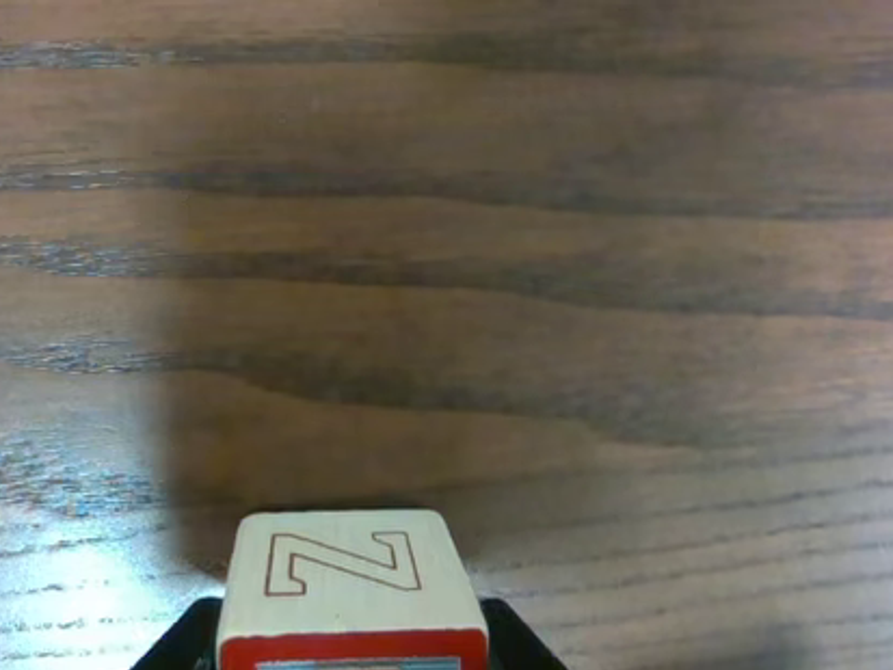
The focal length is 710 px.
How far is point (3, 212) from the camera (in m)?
0.094
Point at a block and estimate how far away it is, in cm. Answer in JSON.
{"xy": [351, 645], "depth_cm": 7.6}
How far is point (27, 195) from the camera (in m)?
0.093
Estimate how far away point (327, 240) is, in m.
0.097
